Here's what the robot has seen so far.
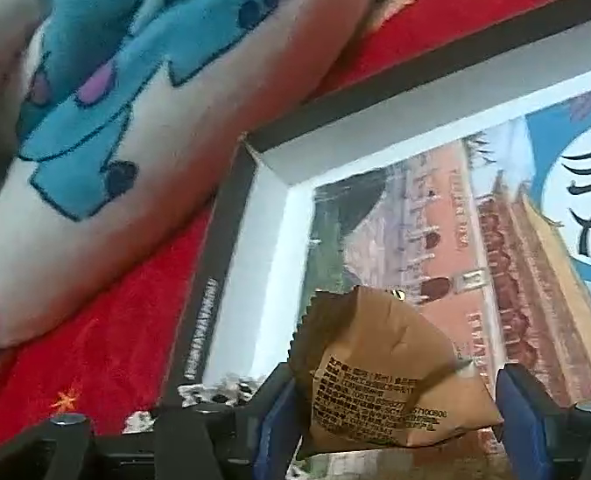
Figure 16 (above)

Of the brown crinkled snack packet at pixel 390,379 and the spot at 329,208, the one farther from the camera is the spot at 329,208.
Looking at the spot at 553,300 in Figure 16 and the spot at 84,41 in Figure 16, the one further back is the spot at 84,41 in Figure 16.
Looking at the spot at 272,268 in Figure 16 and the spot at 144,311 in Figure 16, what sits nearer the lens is the spot at 272,268 in Figure 16.
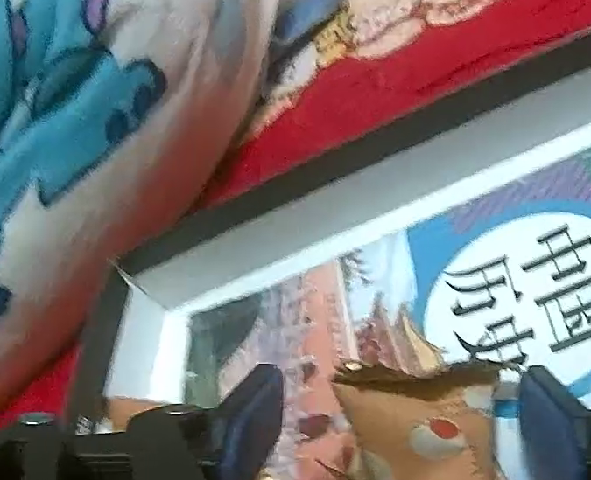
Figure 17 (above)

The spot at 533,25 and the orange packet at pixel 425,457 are 10.3 inches apart.
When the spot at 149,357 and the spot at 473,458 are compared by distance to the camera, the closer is the spot at 473,458.
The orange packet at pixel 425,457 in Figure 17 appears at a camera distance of 5.9 inches.
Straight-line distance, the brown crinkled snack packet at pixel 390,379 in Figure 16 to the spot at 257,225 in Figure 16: 7.6 inches.
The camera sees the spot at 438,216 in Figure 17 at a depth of 10.0 inches.
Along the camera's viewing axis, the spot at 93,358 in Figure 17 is 10.8 inches out.
